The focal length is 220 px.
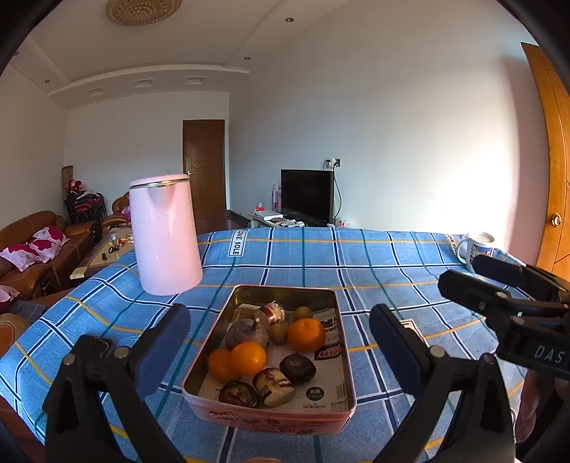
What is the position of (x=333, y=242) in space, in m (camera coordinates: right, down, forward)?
(0.133, -0.003, 0.515)

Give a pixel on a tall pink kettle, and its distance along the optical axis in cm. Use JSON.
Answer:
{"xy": [164, 235], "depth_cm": 33.9}

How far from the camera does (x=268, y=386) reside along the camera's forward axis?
0.170 m

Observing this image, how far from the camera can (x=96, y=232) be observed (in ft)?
8.027

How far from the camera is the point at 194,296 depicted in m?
0.362

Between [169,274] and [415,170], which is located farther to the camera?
[415,170]

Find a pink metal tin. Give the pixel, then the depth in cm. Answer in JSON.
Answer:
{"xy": [271, 420], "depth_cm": 13.2}

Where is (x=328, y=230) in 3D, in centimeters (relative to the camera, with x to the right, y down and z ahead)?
(12.7, -3.2, 54.1)

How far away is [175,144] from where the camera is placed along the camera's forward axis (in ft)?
11.633

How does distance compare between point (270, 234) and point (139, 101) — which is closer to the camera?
point (270, 234)

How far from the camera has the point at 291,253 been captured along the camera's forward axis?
49.6 cm

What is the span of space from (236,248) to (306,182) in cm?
156.2

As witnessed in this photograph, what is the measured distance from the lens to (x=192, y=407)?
14.1 centimetres

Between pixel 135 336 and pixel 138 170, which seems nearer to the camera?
pixel 135 336

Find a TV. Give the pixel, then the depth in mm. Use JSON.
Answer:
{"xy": [306, 194], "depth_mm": 1956}

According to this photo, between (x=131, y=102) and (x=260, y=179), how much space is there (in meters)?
3.070

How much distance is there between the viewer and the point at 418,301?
1.084 ft

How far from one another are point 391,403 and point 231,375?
17.1 centimetres

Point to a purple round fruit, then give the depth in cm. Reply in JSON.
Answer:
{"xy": [246, 334], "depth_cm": 22.3}

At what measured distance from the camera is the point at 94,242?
237.2 centimetres

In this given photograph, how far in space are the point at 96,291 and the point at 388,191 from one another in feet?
5.413
